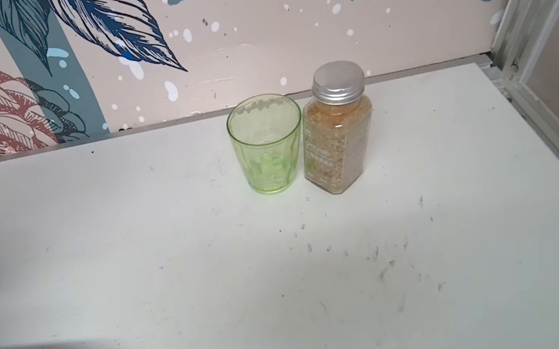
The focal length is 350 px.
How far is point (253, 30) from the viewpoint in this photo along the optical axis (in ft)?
1.633

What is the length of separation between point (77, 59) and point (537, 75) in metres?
0.613

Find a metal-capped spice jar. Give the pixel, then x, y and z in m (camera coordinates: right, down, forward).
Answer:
(338, 127), at (0.048, -0.036, 0.329)

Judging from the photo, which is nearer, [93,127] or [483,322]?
[483,322]

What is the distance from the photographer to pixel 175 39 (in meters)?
0.484

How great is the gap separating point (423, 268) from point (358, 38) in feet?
1.061

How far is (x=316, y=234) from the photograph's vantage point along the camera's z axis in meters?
0.357

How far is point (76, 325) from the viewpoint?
0.302 m

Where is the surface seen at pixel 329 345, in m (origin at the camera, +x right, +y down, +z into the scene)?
(0.039, 0.131, 0.286)

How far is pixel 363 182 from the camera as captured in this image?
39.8cm

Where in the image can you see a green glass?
(263, 144)

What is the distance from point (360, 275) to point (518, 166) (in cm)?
19.8

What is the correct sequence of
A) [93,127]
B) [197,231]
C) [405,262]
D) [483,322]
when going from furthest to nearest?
[93,127]
[197,231]
[405,262]
[483,322]

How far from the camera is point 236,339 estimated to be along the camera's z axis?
290 millimetres

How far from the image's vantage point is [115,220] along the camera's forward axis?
38.6 cm

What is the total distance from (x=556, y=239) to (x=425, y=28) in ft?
1.024

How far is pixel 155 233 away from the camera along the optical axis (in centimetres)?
37.0

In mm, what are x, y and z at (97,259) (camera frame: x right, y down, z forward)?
(-200, 87, 352)

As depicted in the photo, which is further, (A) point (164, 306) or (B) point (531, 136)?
(B) point (531, 136)
